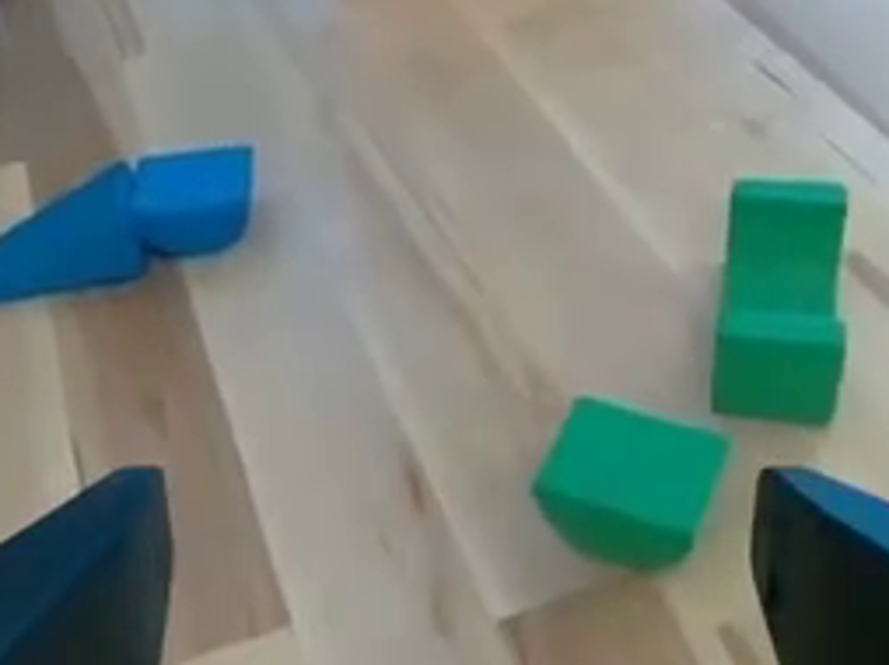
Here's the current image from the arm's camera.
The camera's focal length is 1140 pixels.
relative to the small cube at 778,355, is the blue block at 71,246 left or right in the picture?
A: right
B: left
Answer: B
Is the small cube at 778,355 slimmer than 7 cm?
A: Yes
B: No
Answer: A
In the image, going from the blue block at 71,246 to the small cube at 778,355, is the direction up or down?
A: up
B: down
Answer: B
